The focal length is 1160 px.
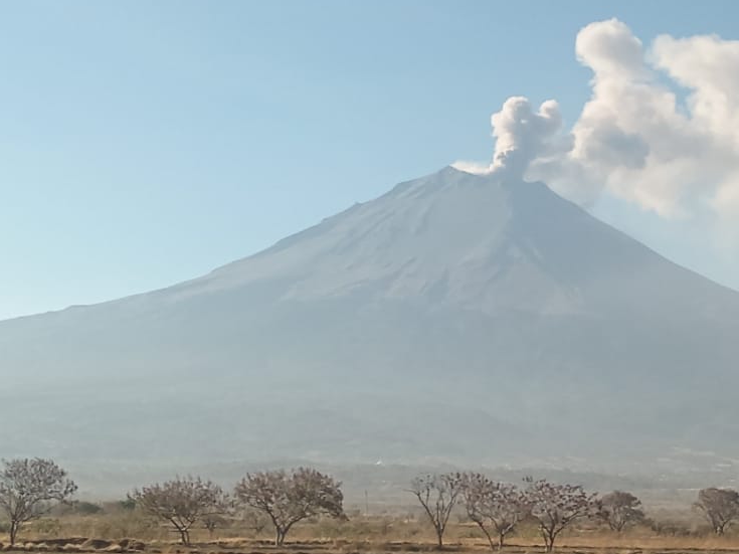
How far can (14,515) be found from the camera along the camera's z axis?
6904cm

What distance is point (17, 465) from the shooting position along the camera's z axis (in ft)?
248

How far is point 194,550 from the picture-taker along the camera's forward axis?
5657cm

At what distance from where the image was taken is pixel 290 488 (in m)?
72.2

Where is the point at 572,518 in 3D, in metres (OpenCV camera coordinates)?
(12.47, 14.86, 70.38)

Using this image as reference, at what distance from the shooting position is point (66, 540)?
214ft

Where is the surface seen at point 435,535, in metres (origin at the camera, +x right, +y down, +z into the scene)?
(4.52, 17.52, 78.36)

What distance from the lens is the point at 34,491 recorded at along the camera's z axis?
7462 cm

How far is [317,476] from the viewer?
74384mm

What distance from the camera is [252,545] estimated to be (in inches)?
2465

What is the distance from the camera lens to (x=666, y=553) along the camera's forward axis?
5657 cm

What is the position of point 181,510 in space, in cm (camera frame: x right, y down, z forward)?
(-1145, 1440, 7286)
